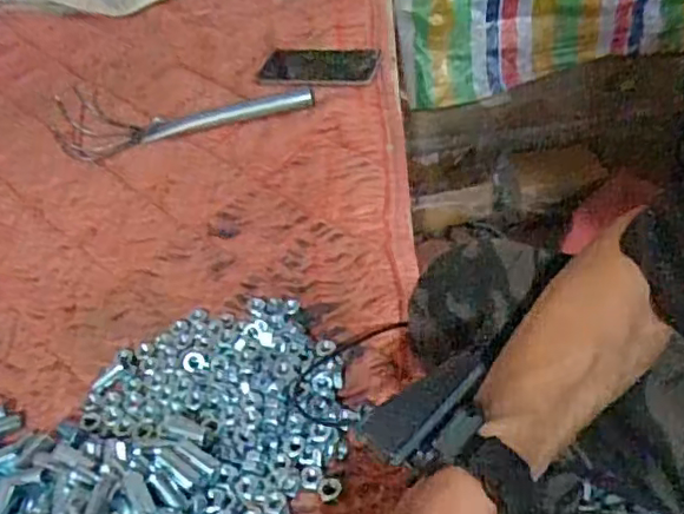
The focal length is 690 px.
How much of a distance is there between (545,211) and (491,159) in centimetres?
15.0

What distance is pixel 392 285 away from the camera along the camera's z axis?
1.975ft

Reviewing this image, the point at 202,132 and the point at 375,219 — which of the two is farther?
the point at 202,132

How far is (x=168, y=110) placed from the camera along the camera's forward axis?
841 mm

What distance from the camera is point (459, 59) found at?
1180 millimetres

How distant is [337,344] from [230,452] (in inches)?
5.10

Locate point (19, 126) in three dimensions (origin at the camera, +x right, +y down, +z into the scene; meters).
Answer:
(-0.398, -0.161, 0.845)

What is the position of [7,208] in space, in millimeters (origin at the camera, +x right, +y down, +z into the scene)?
(-357, -52, 732)

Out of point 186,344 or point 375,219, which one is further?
point 375,219

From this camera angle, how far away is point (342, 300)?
60.4 cm

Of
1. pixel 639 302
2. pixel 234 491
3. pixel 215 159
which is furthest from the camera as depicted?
pixel 215 159

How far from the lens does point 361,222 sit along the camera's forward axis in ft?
2.204

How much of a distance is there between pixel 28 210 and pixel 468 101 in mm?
803

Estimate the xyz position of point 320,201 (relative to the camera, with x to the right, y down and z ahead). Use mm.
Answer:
(-22, -57, 701)

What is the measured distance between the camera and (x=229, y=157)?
0.768m

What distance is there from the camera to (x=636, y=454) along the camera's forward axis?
0.468 metres

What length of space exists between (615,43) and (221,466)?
41.70 inches

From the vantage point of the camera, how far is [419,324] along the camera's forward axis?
1.640 feet

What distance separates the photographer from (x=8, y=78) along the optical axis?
0.927 meters

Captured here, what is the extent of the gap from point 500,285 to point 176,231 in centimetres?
35.2

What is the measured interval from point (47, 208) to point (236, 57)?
32.6 cm

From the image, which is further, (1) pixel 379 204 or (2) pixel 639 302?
(1) pixel 379 204

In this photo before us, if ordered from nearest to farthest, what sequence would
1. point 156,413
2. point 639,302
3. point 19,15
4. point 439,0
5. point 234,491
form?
1. point 639,302
2. point 234,491
3. point 156,413
4. point 19,15
5. point 439,0
